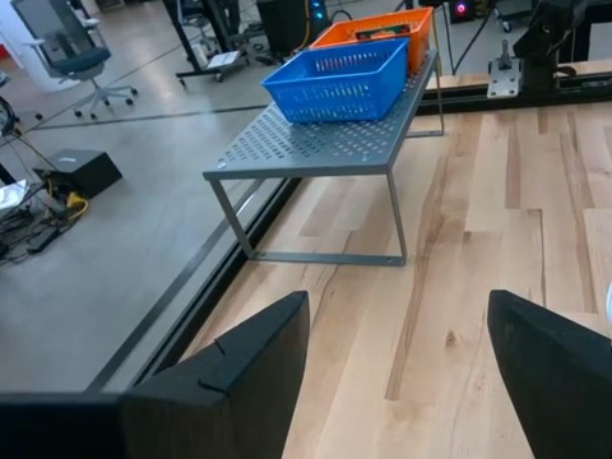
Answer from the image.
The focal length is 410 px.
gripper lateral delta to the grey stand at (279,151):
left: 10 cm
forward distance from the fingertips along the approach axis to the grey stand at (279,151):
36 cm
